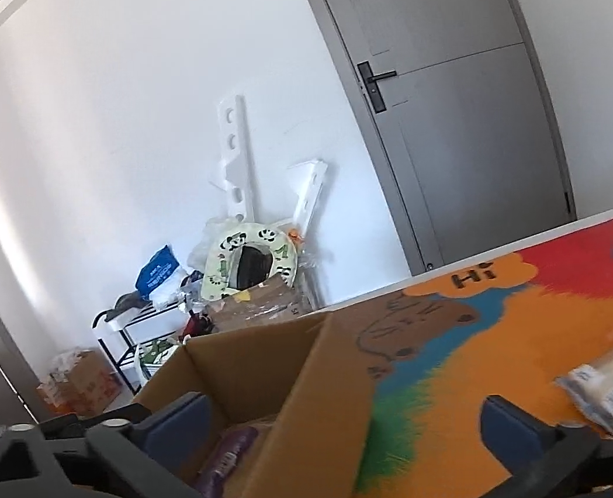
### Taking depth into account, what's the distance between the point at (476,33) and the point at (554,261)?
About 1.607 meters

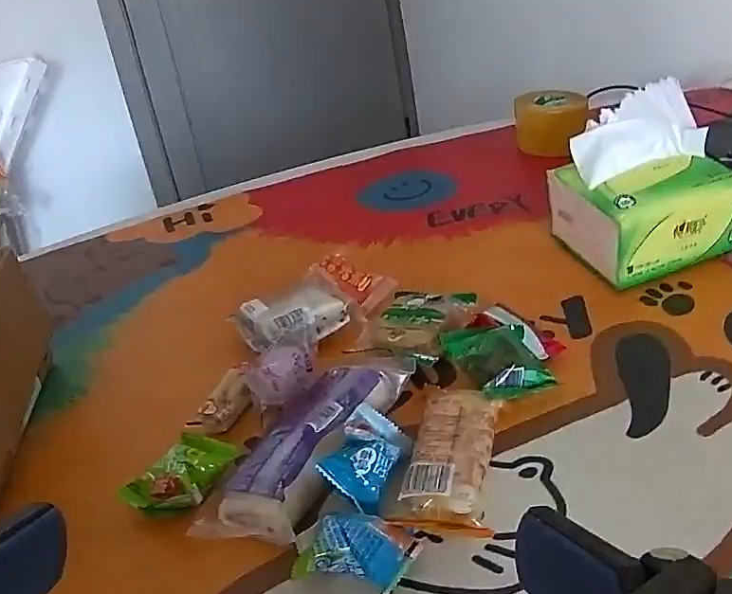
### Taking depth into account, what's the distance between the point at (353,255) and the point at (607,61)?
About 0.855 meters

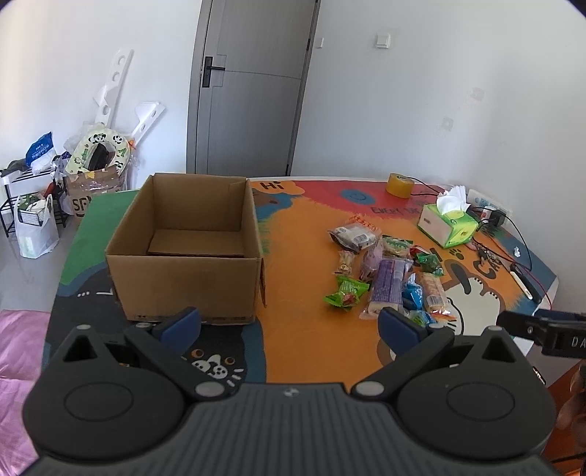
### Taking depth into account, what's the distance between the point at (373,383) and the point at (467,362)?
About 0.031 meters

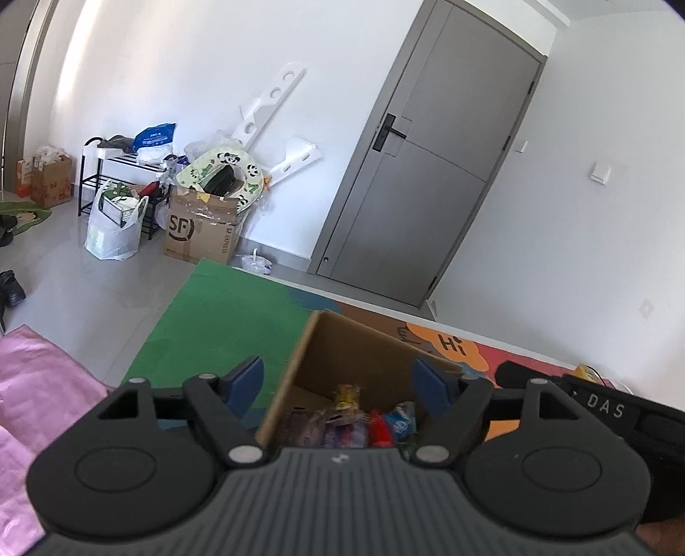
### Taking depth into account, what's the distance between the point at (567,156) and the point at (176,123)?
About 2.125 meters

